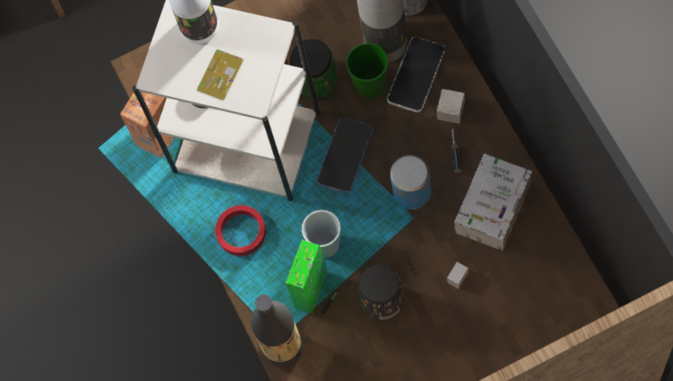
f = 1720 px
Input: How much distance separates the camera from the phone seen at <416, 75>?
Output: It's about 3.45 m away.
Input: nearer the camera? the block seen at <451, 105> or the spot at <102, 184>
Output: Pretty sure it's the block seen at <451, 105>.
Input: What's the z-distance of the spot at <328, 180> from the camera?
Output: Estimated at 3.38 m.
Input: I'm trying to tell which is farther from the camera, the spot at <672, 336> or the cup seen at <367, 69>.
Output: The cup seen at <367, 69> sits farther back.
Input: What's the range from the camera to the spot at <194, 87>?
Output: About 3.04 m from the camera.
